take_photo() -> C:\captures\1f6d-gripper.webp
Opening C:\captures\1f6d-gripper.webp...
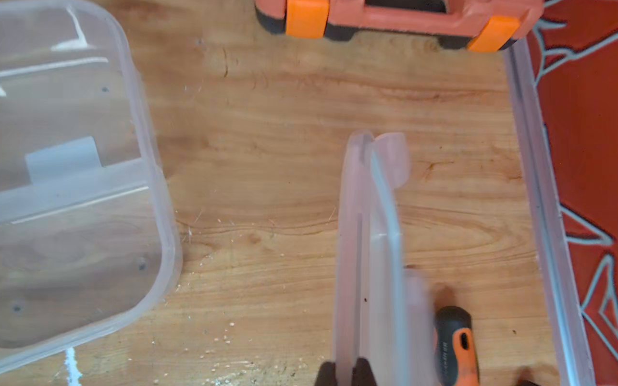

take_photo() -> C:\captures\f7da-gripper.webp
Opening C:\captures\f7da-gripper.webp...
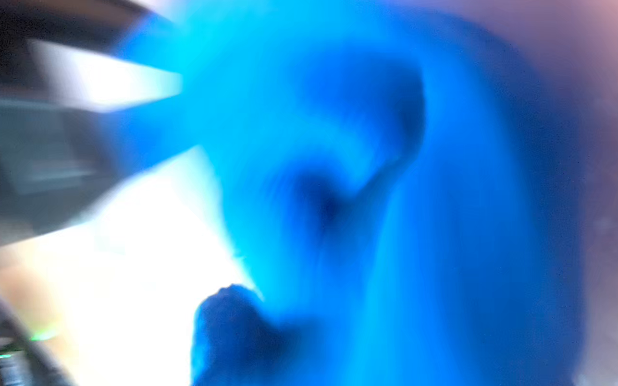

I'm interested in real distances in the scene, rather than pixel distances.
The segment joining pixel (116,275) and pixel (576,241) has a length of 31.0 centimeters.
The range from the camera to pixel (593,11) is 11.8 centimeters.
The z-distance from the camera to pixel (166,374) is 26.1 centimeters.
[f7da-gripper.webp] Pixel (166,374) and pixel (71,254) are 13.1 centimeters apart.
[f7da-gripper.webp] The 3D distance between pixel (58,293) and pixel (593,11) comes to 41.9 centimeters.
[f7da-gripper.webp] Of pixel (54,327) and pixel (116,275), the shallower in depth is pixel (116,275).
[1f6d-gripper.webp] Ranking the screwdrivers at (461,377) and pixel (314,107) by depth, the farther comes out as pixel (314,107).
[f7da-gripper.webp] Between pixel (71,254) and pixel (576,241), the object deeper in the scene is pixel (71,254).
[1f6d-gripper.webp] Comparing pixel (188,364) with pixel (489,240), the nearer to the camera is pixel (188,364).
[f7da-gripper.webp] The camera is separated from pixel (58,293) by 31.7 centimeters.
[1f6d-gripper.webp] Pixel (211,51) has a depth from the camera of 29.5 centimeters.
